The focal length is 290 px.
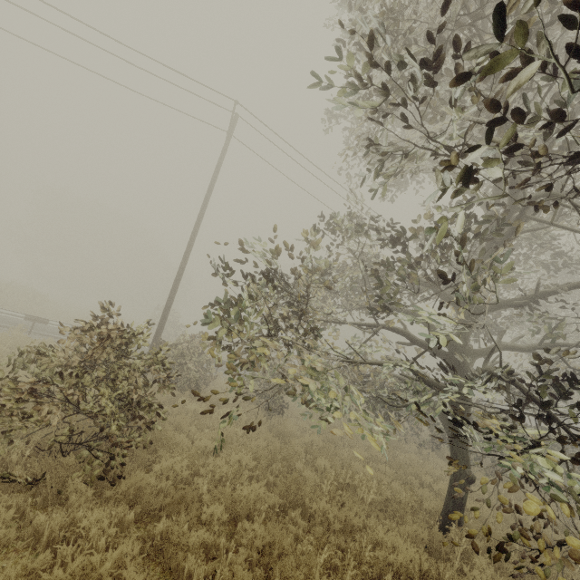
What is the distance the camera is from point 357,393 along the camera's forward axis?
4555mm

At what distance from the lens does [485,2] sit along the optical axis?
156 inches

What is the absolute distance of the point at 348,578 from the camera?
4035 mm

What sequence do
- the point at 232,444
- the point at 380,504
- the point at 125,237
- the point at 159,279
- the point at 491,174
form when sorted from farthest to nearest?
the point at 159,279 → the point at 125,237 → the point at 232,444 → the point at 380,504 → the point at 491,174

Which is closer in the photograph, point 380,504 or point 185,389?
point 380,504

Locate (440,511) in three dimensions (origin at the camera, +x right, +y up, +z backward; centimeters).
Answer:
(368, -540, -707)

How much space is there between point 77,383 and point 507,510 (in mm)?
6147

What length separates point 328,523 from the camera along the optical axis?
545 centimetres

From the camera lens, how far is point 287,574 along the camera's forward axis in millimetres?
3740

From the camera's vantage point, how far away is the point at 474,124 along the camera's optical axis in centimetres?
273

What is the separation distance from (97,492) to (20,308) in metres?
24.2

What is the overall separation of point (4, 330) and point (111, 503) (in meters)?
15.2

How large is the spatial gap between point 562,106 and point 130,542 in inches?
250

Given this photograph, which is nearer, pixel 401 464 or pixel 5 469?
pixel 5 469

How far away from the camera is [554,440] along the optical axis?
12.4 ft

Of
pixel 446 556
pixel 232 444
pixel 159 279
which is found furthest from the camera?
pixel 159 279

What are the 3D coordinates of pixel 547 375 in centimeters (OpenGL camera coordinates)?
(360, -120, -405)

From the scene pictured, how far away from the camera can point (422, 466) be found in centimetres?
1082

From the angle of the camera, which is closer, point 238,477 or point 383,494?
point 238,477

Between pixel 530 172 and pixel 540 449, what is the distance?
6.72 metres
